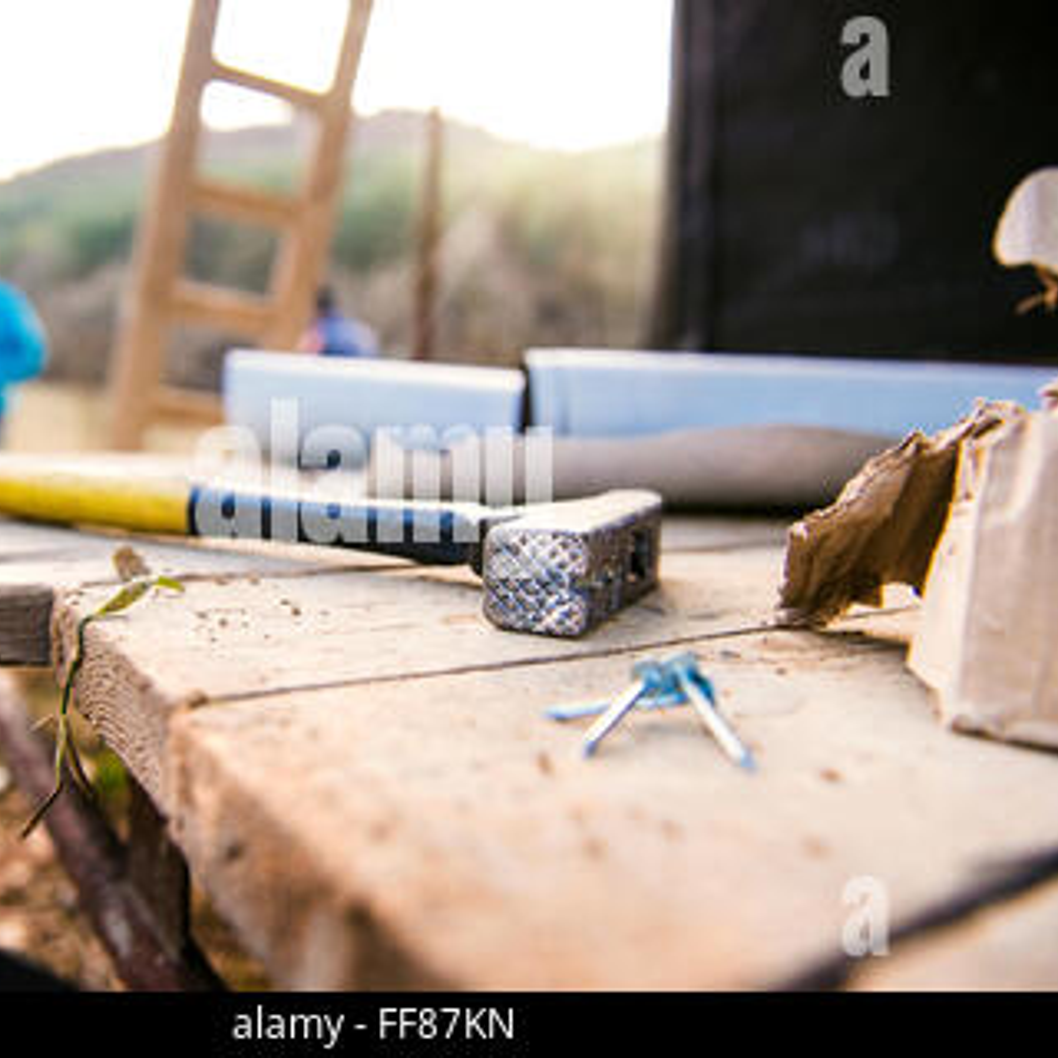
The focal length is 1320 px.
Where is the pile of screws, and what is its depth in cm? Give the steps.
Pixel: (659, 695)
Endpoints: (550, 709), (719, 712)
Size in the image = √((719 − 550)² + (712 − 709)²) = 169 px
Physical size ≈ 5.0 cm
Depth = focal length × physical size / size in the image = 1320 × 5.0 / 169 = 39.1 cm
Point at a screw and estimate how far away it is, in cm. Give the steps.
Pixel: (709, 709)
Endpoints: (676, 656), (748, 768)
Size in the image = √((748 − 676)² + (768 − 656)²) = 133 px
Physical size ≈ 3.9 cm
Depth = focal length × physical size / size in the image = 1320 × 3.9 / 133 = 38.7 cm
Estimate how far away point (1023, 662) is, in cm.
37.1
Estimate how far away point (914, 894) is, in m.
0.300
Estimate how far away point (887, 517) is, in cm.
45.0
